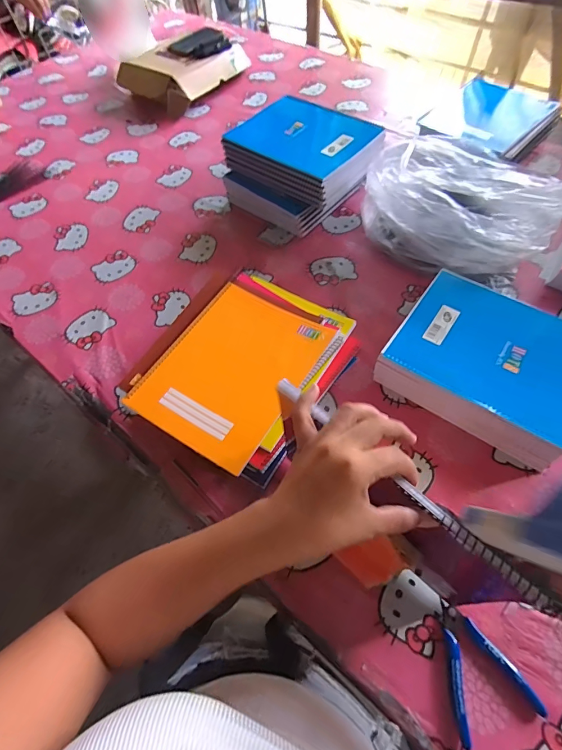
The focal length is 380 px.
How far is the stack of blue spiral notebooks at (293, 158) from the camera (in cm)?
78.2
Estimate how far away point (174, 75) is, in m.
1.03
